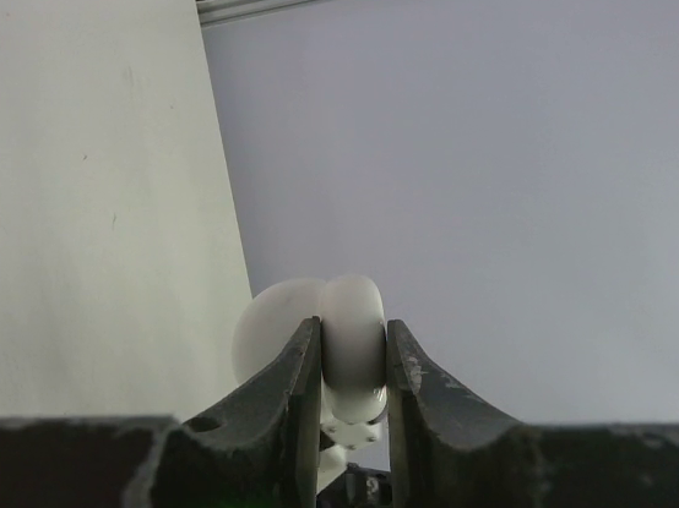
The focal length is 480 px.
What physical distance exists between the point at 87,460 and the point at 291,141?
2.741 feet

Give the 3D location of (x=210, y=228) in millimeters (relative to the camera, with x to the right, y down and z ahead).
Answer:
(-176, -35, 662)

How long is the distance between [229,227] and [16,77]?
1.369ft

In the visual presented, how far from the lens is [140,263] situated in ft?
1.514

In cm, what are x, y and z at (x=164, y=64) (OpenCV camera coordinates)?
(-21.8, -23.8, 61.0)

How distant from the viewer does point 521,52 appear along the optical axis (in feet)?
2.609

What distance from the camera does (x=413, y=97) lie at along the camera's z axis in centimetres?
81.6

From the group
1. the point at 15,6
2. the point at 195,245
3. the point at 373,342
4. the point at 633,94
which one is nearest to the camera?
the point at 373,342

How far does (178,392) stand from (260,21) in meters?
0.642

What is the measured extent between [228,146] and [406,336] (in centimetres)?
78.4

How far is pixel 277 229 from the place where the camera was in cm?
85.0

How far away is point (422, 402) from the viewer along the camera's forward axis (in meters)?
0.082

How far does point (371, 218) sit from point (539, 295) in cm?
32.2

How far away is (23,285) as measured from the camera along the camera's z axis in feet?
1.029

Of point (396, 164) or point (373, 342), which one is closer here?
point (373, 342)

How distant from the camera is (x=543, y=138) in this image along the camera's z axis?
2.625 feet

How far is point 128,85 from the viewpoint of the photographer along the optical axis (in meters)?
0.503

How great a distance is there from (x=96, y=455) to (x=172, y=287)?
513mm

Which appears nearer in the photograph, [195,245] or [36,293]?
[36,293]

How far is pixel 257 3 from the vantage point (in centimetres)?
82.0

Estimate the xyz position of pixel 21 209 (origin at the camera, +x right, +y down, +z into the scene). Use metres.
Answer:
(-0.210, -0.029, 0.324)

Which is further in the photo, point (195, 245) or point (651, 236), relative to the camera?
point (651, 236)

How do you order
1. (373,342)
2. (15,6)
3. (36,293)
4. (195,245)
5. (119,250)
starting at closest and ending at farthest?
(373,342)
(36,293)
(15,6)
(119,250)
(195,245)
